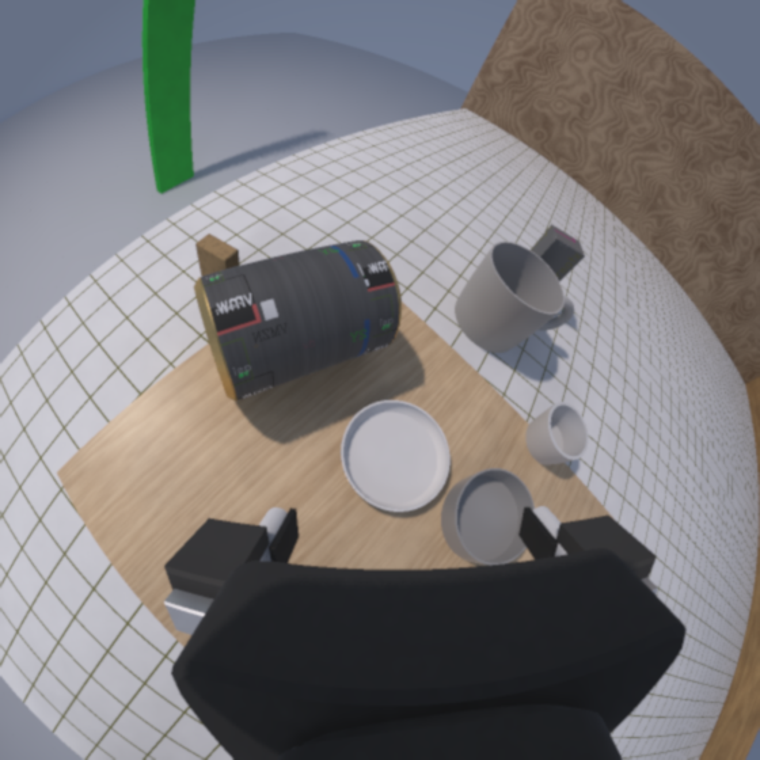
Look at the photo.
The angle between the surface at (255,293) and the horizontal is 7 degrees.
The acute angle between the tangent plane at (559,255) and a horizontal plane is 90 degrees.
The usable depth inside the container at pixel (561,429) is 2.5 cm.
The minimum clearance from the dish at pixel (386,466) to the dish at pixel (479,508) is 0.9 cm.
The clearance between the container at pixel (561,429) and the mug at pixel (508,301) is 6.0 cm.
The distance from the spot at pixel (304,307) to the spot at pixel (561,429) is 23.0 cm.
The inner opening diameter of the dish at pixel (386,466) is 6.9 cm.
